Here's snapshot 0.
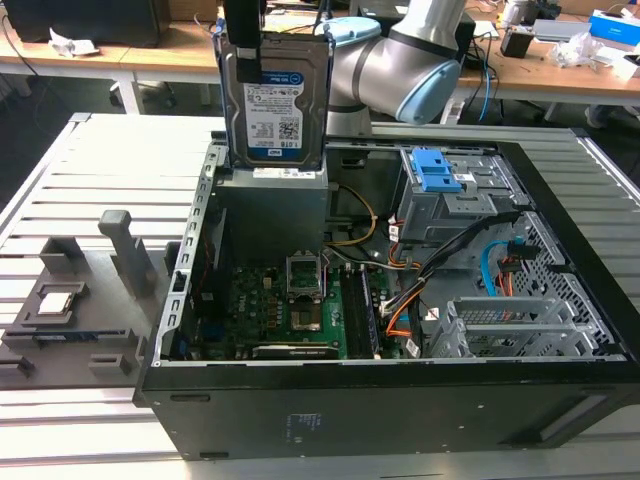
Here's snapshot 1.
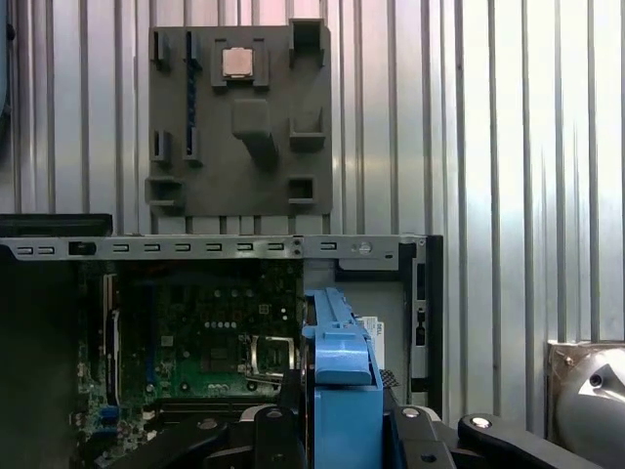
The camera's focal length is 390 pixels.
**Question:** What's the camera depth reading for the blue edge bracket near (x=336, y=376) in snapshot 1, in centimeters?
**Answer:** The blue edge bracket near (x=336, y=376) in snapshot 1 lies at roughly 12.1 cm from the camera.

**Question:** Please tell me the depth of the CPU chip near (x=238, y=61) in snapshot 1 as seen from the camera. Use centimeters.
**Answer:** The CPU chip near (x=238, y=61) in snapshot 1 is at a depth of 43.0 cm.

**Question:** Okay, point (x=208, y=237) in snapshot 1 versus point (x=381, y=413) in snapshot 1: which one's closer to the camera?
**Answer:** Of point (x=208, y=237) in snapshot 1 and point (x=381, y=413) in snapshot 1, nearest the camera position is point (x=381, y=413) in snapshot 1.

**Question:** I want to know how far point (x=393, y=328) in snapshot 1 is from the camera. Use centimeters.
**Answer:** In camera coordinates, point (x=393, y=328) in snapshot 1 has a depth of 29.2 cm.

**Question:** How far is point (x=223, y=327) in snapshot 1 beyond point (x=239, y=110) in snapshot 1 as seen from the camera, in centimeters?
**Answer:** Behind point (x=239, y=110) in snapshot 1, at a greater camera distance, sits point (x=223, y=327) in snapshot 1, by 12.4 cm.

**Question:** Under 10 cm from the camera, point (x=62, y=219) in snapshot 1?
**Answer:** No

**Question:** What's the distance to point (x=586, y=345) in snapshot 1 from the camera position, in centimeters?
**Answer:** From where the picture was taken, point (x=586, y=345) in snapshot 1 is about 44.8 cm away.

